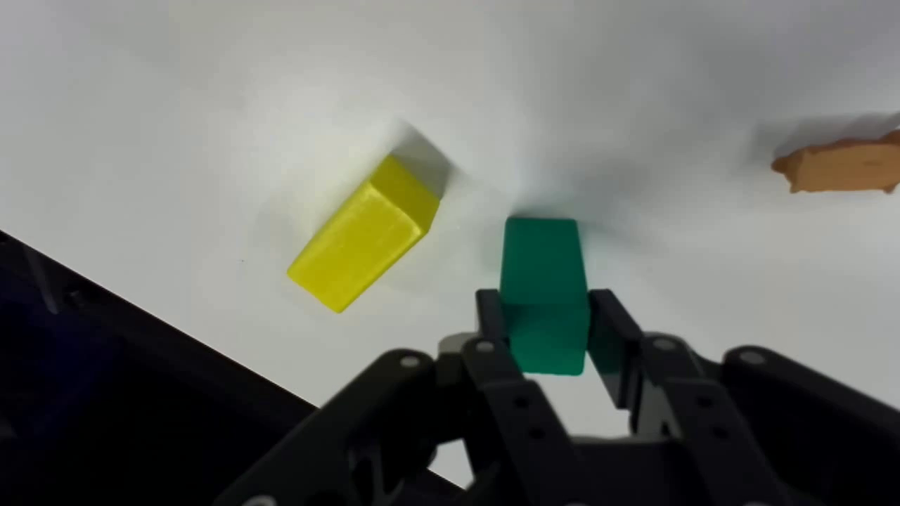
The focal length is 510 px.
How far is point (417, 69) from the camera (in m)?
0.190
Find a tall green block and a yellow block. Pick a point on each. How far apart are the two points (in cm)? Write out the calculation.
Tall green block: pixel (541, 259), depth ≈ 18.5 cm
Yellow block: pixel (360, 239), depth ≈ 19.7 cm
Offset across the image ≈ 6.8 cm
Depth offset = 19.7 - 18.5 = 1.2 cm
Distance = √(offset across the image² + depth offset²) = √(6.8² + 1.2²) = 6.9 cm
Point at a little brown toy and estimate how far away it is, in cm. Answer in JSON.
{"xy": [843, 167], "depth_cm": 17.3}
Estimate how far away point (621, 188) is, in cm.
20.3
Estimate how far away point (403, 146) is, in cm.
20.7
